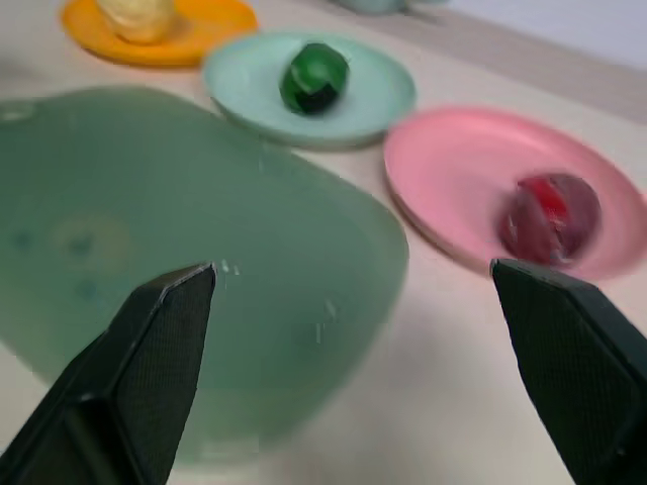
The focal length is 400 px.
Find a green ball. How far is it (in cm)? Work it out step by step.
Pixel: (315, 78)
Opposite edges: (296, 112), (333, 48)
Size in pixels = sqrt((333 - 296)**2 + (112 - 48)**2) = 74 px
Physical size ~ 6.0 cm
Distance = focal length * physical size / size in pixels = 400 * 6.0 / 74 = 32.4 cm
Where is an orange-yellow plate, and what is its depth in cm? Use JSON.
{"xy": [212, 22], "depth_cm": 45.2}
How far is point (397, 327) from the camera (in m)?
0.217
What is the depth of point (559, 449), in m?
0.074
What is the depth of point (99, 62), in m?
0.379
